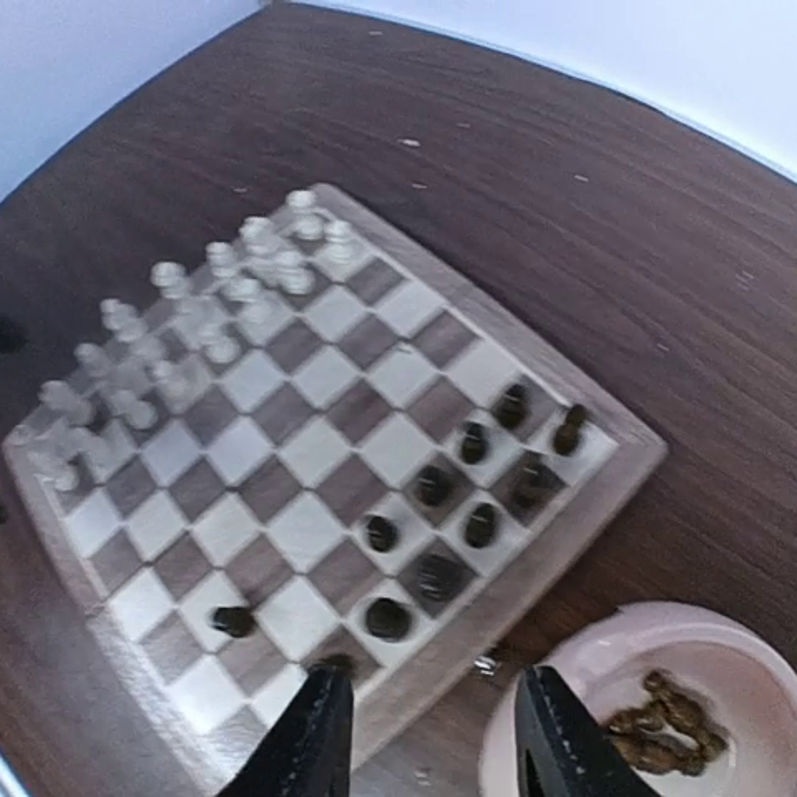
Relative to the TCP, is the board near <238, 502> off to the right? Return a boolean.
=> false
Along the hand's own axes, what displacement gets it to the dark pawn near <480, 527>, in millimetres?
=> right: 22 millimetres, down: 62 millimetres, forward: 134 millimetres
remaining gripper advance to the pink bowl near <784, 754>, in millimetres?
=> around 38 millimetres
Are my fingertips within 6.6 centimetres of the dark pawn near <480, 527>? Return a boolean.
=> false
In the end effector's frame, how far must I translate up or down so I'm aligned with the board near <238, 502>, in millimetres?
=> down: 72 millimetres
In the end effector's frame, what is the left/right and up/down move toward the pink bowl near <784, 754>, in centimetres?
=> right: 16.0 centimetres, down: 13.4 centimetres
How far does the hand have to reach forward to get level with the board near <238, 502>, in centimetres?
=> around 16.4 centimetres
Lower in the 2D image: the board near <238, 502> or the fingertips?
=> the fingertips
